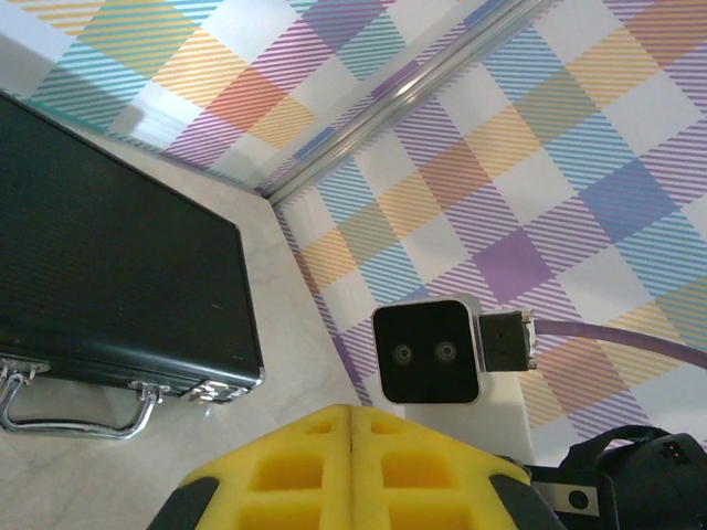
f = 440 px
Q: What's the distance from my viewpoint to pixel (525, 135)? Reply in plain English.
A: By my estimate, pixel (525, 135) is 66.6 cm from the camera.
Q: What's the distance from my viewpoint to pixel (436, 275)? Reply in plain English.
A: By my estimate, pixel (436, 275) is 70.8 cm from the camera.
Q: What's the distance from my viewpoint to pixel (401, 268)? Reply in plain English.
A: By my estimate, pixel (401, 268) is 73.6 cm from the camera.
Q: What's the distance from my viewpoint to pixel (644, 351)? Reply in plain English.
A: By my estimate, pixel (644, 351) is 57.8 cm from the camera.
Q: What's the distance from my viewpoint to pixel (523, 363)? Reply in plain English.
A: By my estimate, pixel (523, 363) is 16.2 cm from the camera.
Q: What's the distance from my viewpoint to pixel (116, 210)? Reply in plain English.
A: By my estimate, pixel (116, 210) is 36.5 cm from the camera.
